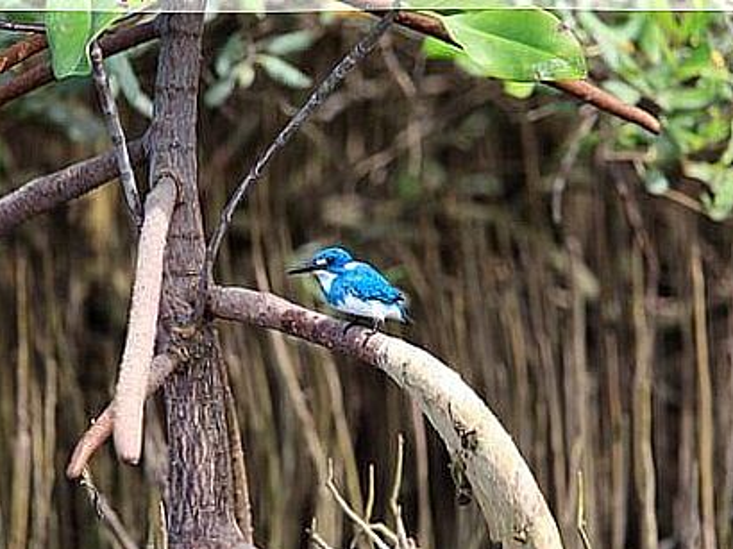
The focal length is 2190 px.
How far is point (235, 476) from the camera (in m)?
2.508
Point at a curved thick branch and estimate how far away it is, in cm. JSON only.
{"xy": [453, 426], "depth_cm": 234.1}
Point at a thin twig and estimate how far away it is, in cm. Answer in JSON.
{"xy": [290, 133], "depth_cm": 239.3}
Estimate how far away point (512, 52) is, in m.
2.403
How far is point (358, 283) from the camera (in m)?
2.415
